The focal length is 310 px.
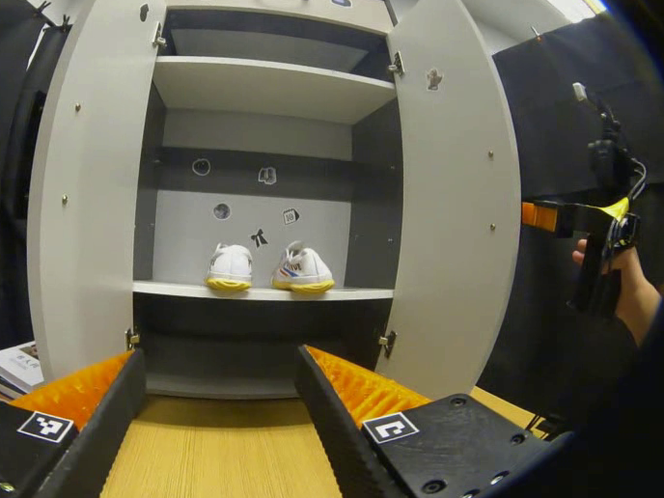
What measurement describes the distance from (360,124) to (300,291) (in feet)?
1.639

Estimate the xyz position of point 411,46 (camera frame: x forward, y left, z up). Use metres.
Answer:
(0.444, -0.186, 0.400)

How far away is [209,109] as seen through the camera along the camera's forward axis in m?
0.621

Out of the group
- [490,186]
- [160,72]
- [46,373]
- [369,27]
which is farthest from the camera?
[369,27]

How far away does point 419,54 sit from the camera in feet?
1.419

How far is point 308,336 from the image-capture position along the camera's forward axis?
29.00 inches

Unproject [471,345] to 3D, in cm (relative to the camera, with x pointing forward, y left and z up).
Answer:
(35.6, -19.1, -14.1)

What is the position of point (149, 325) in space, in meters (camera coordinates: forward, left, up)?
(0.598, 0.401, -0.214)

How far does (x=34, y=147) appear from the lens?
51.9 centimetres

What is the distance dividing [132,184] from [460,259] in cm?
47.2

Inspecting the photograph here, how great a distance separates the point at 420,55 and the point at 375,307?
0.530 metres

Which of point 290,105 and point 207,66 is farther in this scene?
point 290,105

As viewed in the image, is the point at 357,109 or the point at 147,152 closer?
the point at 147,152

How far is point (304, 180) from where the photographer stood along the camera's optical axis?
0.733m

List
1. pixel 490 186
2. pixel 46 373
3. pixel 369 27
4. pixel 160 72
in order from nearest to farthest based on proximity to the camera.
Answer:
pixel 46 373 → pixel 490 186 → pixel 160 72 → pixel 369 27

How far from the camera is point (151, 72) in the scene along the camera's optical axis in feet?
1.166

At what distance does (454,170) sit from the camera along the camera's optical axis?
1.344 feet

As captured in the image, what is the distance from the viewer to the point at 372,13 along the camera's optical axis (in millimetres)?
492

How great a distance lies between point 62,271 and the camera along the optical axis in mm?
186

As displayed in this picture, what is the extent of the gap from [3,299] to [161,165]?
690mm

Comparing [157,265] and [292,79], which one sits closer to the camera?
[292,79]

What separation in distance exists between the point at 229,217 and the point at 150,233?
0.191m

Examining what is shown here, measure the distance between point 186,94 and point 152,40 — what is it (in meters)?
0.201
